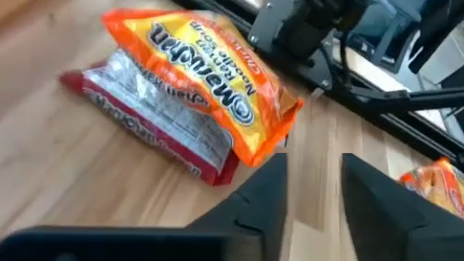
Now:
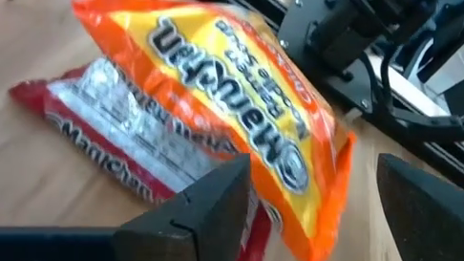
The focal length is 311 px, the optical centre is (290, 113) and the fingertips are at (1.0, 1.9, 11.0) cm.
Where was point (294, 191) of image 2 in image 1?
[242, 123]
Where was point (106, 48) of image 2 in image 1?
[121, 43]
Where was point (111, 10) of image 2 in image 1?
[123, 19]
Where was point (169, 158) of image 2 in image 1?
[165, 114]
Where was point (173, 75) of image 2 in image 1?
[163, 56]
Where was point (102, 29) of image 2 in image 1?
[119, 31]
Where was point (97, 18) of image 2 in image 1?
[116, 25]
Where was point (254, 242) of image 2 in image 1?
[227, 169]
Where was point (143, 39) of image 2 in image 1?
[144, 36]
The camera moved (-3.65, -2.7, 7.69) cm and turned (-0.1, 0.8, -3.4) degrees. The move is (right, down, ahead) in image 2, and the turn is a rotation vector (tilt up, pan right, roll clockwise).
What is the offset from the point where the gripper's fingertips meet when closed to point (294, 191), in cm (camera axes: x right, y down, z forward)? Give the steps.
Same point in image 1: (242, 123)
Lens distortion: small
With the camera's turn undone = (242, 123) rotated by (0.1, -0.8, 3.4) degrees = (237, 119)
Disparity in y = 119 - 191 = -72 px
Pixels from centre = 119 - 113 = 6 px
Depth = (focal length * move down - pixels from centre * move ahead) / disparity = (311 * (-2.7) - 6 * 7.69) / (-72) = (-839.7 - 46.14) / (-72) = -885.84 / (-72) = 12.3 cm
Right of the camera = (x - centre x) * depth / focal length = (294 - 290) * 12.3 / 311 = 0.2 cm
Down from the camera = (y - centre y) * depth / focal length = (191 - 113) * 12.3 / 311 = 3.1 cm
Offset = (right, down, depth) - fingertips = (0.2, 3.1, 12.3) - (1.0, 1.9, 11.0) = (-0.8, 1.2, 1.3) cm
Is that point where the fingertips would close? maybe
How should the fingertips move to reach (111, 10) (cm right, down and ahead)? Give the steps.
Same point in image 1: (123, 19)
Lens distortion: small
With the camera's turn undone = (123, 19) rotated by (0.1, -0.8, 3.4) degrees = (123, 8)
Disparity in x = 123 - 111 = 12 px
Pixels from centre = 123 - 290 = -167 px
Depth = (focal length * move right - pixels from centre * move ahead) / disparity = (311 * (-3.65) - (-167) * 7.69) / 12 = (-1135.15 - (-1284.23)) / 12 = 149.08 / 12 = 12.4 cm
Right of the camera = (x - centre x) * depth / focal length = (111 - 290) * 12.4 / 311 = -7.1 cm
Down from the camera = (y - centre y) * depth / focal length = (10 - 113) * 12.4 / 311 = -4.1 cm
Offset = (right, down, depth) - fingertips = (-7.1, -4.1, 12.4) - (1.0, 1.9, 11.0) = (-8.1, -6.0, 1.4) cm
Is that point where the fingertips would close? no
